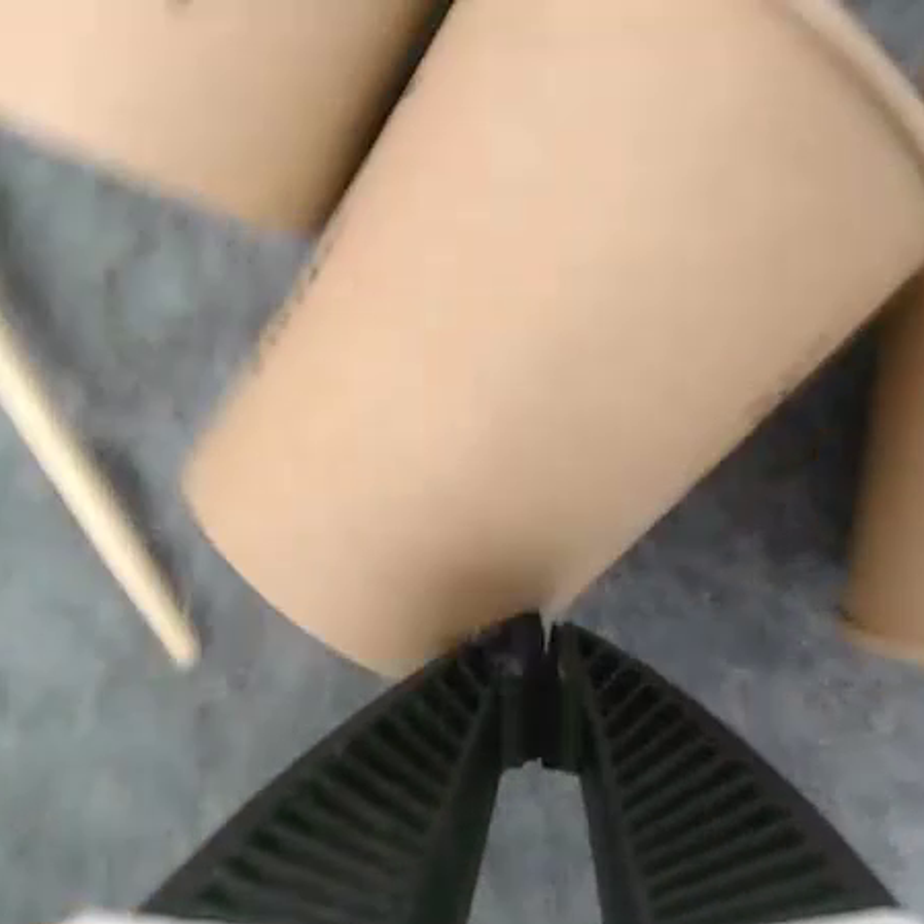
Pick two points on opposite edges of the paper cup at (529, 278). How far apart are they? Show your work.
Actual span ≈ 5.7 cm
Edge pixels: (388, 131), (709, 467)
Span in the image = sqrt((709 - 388)^2 + (467 - 131)^2) = 465 px
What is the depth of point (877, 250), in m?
0.106
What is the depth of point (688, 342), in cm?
10.5
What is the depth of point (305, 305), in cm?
11.6
